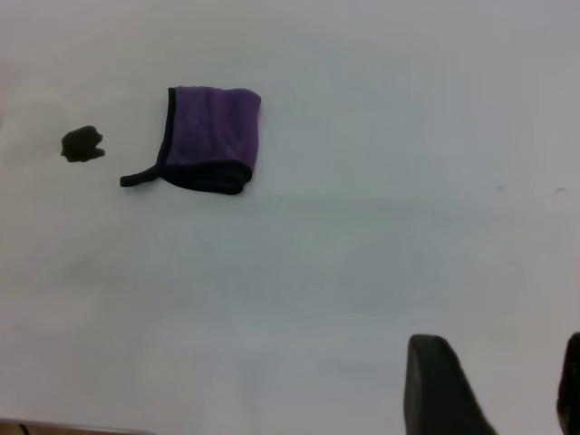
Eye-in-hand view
**Question:** Can you tell how far the spot at pixel (158, 262) is from the camera (metres)? Round it. Leave out the unit.
**Answer:** 0.52

**Question:** Is it the case that the spot at pixel (282, 368) lies farther from the camera than the rag near (209, 139)?
**Answer:** Nope

**Question:** Let me know the depth of the stain near (82, 144). Use metres. Round it. Leave out the unit.
**Answer:** 0.59

**Question:** By how much does the camera's distance to the spot at pixel (401, 179) exceed its distance to the spot at pixel (112, 385) (metres)? Round it. Leave out the unit.
**Answer:** 0.10

**Question:** Give me the direct distance from the rag near (209, 139) to the stain near (82, 144). Use metres. Round it. Leave out the unit.
**Answer:** 0.14

**Question:** Quick one: the spot at pixel (280, 190) nearer the lens than the spot at pixel (309, 370)?
**Answer:** Nope

**Question:** Estimate depth: the spot at pixel (483, 32). Use metres. Round it. Leave out the unit.
**Answer:** 0.66

